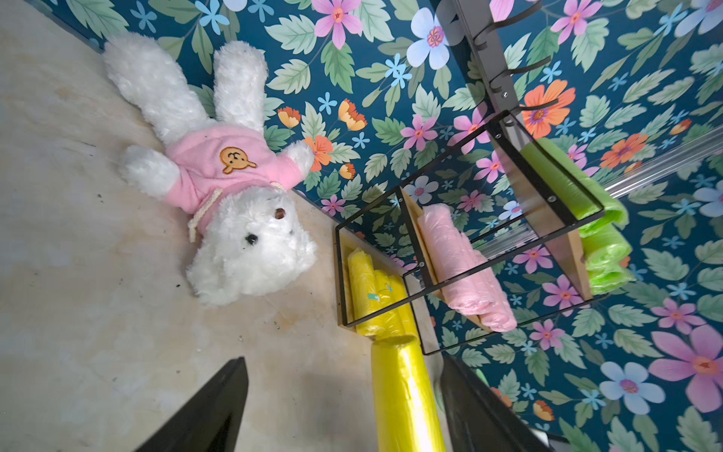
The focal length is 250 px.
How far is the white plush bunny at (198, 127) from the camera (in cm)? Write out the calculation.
Real size: about 31.1 cm
Opposite edges: (153, 39), (281, 287)
Apparent size = sqrt((281 - 153)^2 + (287 - 39)^2) = 279 px
Distance = focal length * real size / apparent size = 250 * 31.1 / 279 = 27.9 cm
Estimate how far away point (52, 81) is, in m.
0.26
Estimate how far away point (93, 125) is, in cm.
27.2
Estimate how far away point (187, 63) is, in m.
0.38
